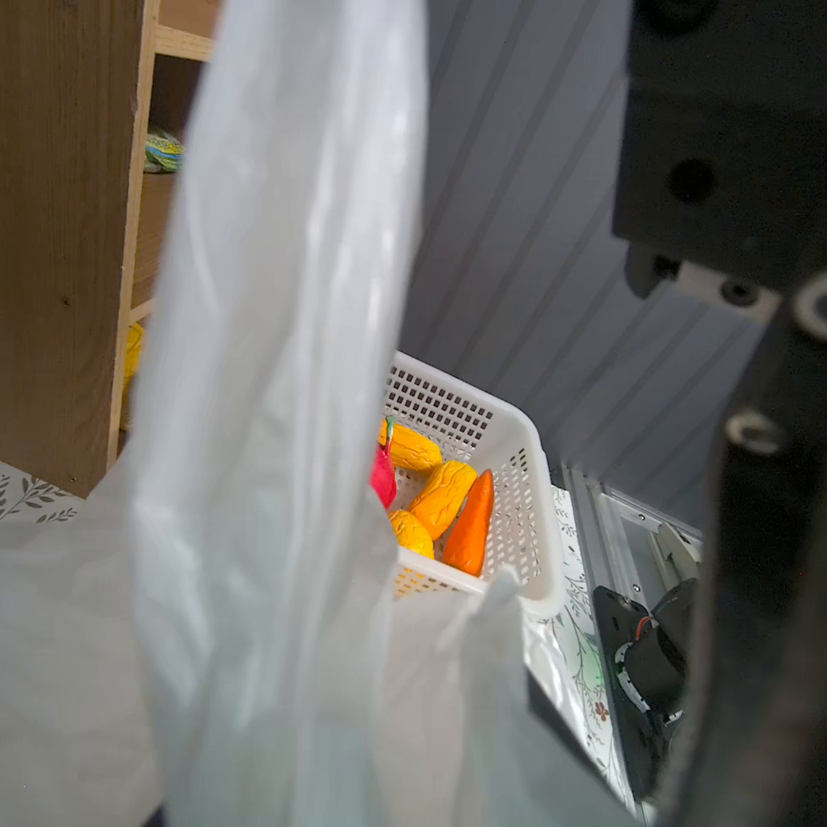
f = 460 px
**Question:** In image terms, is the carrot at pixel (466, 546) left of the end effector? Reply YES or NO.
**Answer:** NO

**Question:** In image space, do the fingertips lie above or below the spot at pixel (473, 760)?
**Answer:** above

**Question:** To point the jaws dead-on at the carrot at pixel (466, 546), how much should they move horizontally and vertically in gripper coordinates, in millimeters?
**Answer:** 83 right, 225 down

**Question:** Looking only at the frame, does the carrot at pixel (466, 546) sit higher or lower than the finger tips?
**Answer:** higher

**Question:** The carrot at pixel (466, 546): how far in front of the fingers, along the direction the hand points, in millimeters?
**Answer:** 291

